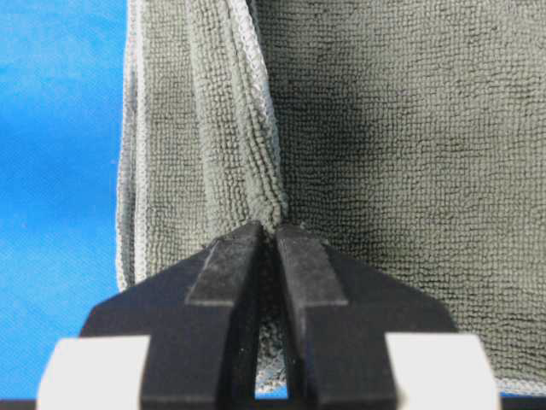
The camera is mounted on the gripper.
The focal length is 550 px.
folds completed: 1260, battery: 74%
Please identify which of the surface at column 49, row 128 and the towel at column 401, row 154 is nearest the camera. The towel at column 401, row 154
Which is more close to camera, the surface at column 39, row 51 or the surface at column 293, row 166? The surface at column 293, row 166
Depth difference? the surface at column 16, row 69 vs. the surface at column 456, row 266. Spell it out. Five centimetres
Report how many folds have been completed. 1260 folds.
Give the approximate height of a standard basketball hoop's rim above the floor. About 3.05 metres (10 feet).
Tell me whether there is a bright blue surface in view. Yes, a bright blue surface is visible.
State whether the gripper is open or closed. Closed on the fabric.
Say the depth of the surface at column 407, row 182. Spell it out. Eighteen centimetres
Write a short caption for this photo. A robot gripper pinches a fold of a grey-green towel over a bright blue surface.
